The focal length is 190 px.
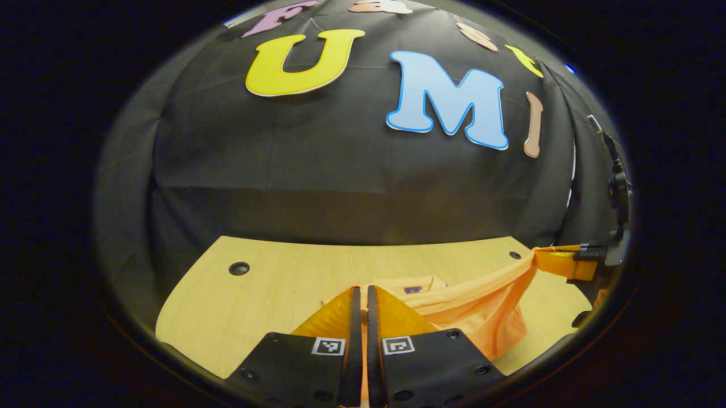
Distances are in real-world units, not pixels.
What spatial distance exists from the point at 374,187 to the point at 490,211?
1.483 feet

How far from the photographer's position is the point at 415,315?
0.090 m

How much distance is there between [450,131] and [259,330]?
67.1 centimetres

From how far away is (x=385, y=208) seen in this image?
496mm

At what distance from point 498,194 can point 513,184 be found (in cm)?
9.2

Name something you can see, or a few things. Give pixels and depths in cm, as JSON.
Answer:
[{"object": "table", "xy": [266, 294], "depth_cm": 30.6}]

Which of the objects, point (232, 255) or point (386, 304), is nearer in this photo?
point (386, 304)

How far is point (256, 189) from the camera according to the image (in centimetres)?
44.9

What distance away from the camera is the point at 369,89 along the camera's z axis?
36.5cm

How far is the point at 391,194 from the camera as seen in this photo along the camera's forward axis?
47.8 cm

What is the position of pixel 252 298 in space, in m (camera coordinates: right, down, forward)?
(-0.234, 0.218, 0.284)

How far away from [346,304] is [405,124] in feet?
1.448

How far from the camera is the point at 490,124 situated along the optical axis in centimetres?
39.0

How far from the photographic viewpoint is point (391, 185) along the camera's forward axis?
1.536 ft

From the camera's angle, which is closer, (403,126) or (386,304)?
(386,304)

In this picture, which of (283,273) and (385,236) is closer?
(283,273)

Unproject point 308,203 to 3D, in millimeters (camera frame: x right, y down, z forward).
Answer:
(-148, -12, 478)

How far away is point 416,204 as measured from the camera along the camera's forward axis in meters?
0.497
